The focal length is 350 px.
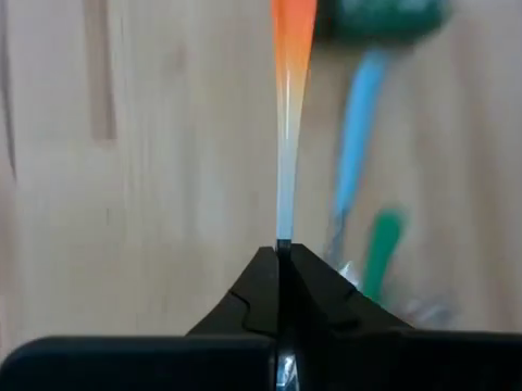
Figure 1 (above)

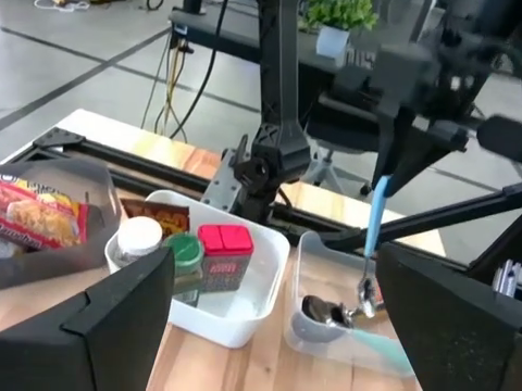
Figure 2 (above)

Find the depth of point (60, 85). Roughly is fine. 238 cm
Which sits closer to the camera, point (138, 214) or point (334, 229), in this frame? Point (138, 214)
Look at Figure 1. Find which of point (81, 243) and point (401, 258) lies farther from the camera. Point (401, 258)
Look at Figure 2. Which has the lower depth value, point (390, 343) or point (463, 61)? Point (463, 61)
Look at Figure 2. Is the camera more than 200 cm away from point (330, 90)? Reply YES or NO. NO
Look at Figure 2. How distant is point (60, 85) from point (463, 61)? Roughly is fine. 271 cm
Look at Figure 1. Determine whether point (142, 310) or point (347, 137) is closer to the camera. Point (142, 310)
